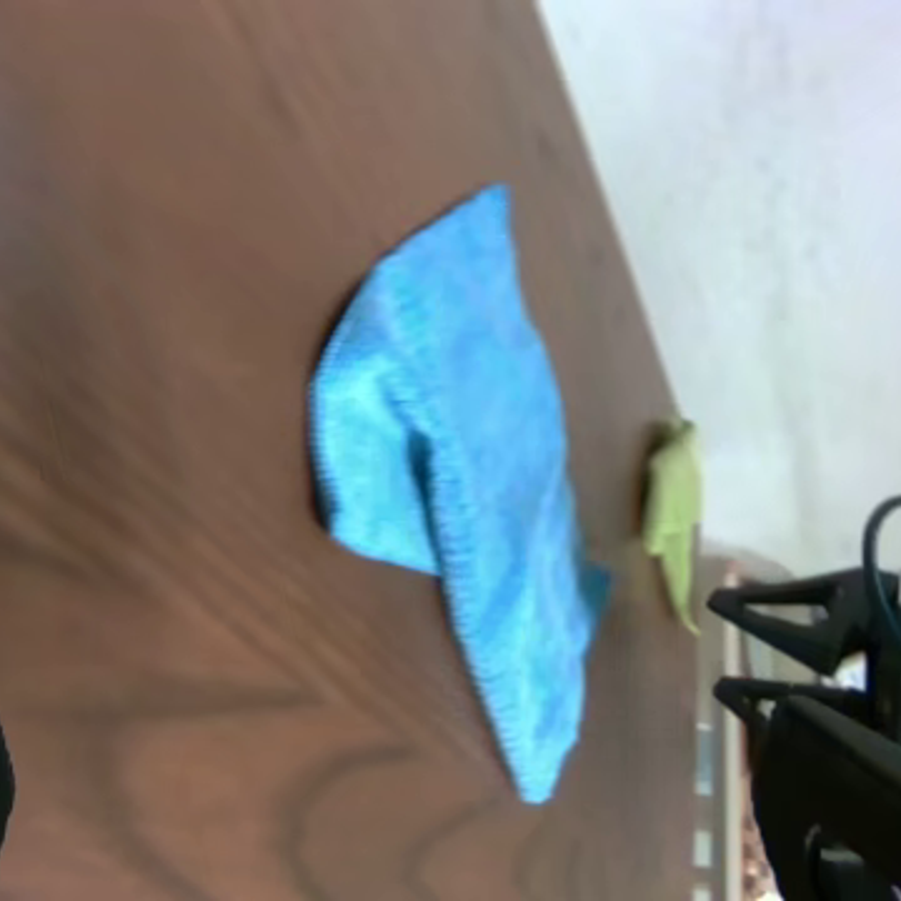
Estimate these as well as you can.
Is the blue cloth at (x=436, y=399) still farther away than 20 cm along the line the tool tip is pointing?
yes
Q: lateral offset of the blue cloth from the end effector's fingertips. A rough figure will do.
right by 3 cm
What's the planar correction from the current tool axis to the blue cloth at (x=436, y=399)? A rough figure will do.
right by 3 cm, down by 7 cm
